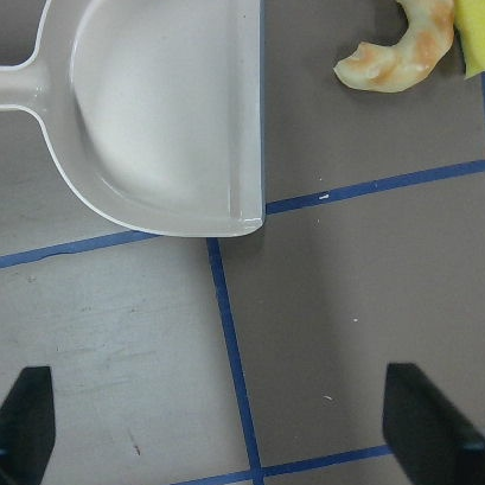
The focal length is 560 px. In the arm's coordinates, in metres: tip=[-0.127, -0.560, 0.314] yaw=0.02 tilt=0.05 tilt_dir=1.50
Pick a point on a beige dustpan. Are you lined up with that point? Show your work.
Beige dustpan: at (146, 95)
Going straight down, the gripper lands at: (200, 228)
Error right in the picture ≈ -0.042 m
Error up in the picture ≈ 0.105 m
Picture right, in the arm's axes = (cos(yaw), sin(yaw)) = (cos(0.02), sin(0.02)) = (1.000, 0.020)
Picture up, in the arm's axes = (-sin(yaw), cos(yaw)) = (-0.020, 1.000)
Move = error right × picture right + error up × picture up = -0.042 × (1.000, 0.020) + 0.105 × (-0.020, 1.000) = (-0.044, 0.104) m
Target = tip + move = (-0.127, -0.560) + (-0.044, 0.104) = (-0.171, -0.456) m
Distance to move = √((-0.044)² + 0.104²) = 0.113 m
Lined up (within 0.02 m)? 0.113 ≥ 0.02, so no
